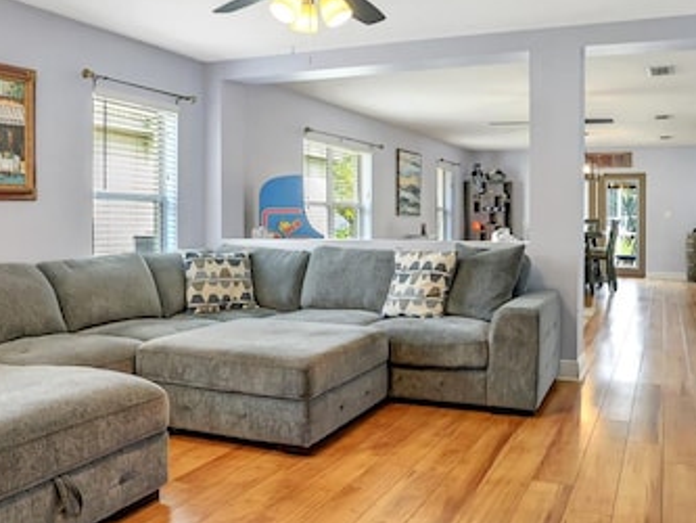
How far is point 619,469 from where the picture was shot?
311 centimetres

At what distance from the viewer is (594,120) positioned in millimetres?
8794

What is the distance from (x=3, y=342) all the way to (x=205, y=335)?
0.98 m

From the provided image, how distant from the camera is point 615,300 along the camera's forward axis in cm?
922

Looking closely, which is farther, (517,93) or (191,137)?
(517,93)

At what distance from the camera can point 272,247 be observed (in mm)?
5685

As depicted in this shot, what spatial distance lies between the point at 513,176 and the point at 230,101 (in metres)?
8.30

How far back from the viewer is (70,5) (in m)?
4.35

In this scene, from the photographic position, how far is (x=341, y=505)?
2707mm

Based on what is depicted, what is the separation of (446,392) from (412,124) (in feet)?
20.7

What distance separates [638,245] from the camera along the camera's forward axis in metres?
12.5

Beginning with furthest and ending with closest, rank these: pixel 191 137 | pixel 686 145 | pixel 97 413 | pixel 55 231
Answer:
pixel 686 145
pixel 191 137
pixel 55 231
pixel 97 413

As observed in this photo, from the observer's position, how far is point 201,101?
592 cm

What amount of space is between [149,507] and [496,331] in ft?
6.69

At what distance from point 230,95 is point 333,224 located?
272 centimetres

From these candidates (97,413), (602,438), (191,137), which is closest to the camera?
(97,413)

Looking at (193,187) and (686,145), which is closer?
(193,187)

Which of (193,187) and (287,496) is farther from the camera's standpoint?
(193,187)

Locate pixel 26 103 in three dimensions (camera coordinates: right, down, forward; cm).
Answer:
(-188, -92, 432)

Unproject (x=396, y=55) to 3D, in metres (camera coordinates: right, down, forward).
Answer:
(0.34, -1.46, 5.28)

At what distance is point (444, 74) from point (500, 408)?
348cm

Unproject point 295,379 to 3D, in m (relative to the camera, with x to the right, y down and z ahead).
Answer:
(-0.23, 0.52, 3.23)

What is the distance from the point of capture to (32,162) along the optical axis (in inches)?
172
